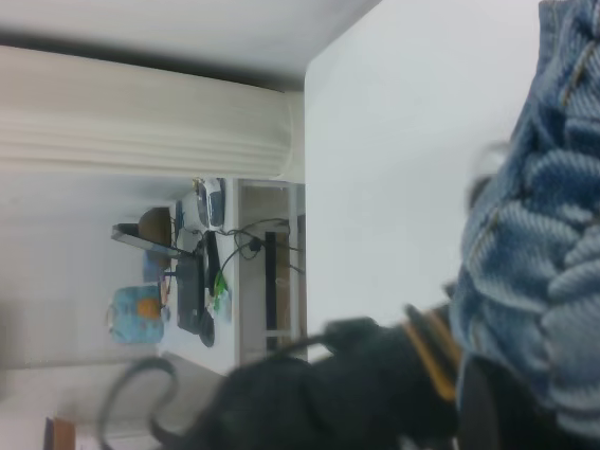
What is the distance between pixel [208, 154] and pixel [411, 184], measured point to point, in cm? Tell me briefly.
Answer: A string stretched from pixel [208, 154] to pixel [411, 184] would measure 44.0 cm.
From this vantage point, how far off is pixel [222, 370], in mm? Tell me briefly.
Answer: The camera is separated from pixel [222, 370] by 1786 mm.
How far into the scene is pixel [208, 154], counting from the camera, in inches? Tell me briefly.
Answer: In this image, the depth of pixel [208, 154] is roughly 39.4 in.
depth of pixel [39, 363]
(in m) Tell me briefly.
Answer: Along the camera's viewing axis, pixel [39, 363] is 2.992 m out.
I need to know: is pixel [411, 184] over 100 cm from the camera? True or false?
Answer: False
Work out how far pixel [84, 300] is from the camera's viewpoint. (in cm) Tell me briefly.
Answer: In this image, the depth of pixel [84, 300] is roughly 303.1 cm.
